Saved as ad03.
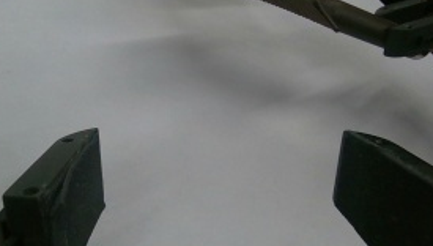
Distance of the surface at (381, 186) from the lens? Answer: 89 mm
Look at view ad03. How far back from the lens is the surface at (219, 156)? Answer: 209 mm
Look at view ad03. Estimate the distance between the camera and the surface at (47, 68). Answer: 178 mm
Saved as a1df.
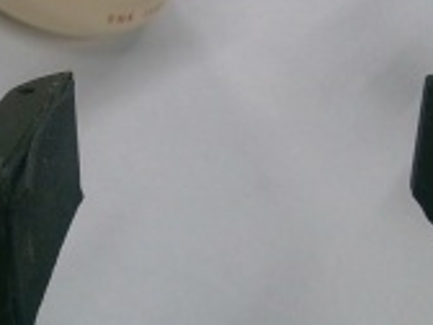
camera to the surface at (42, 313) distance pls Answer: 165 mm
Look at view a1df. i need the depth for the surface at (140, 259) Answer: 191 mm
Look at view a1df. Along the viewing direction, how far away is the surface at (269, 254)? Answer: 224 mm
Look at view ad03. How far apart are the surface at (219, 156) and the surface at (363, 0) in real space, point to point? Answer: 413 mm
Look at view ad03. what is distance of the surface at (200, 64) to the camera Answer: 250 mm
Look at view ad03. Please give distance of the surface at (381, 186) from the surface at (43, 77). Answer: 162 mm
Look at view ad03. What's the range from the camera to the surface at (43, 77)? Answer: 174 mm
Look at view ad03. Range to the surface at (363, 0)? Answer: 513 mm
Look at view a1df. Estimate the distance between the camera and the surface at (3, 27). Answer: 201 mm
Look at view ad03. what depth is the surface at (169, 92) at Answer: 217 mm
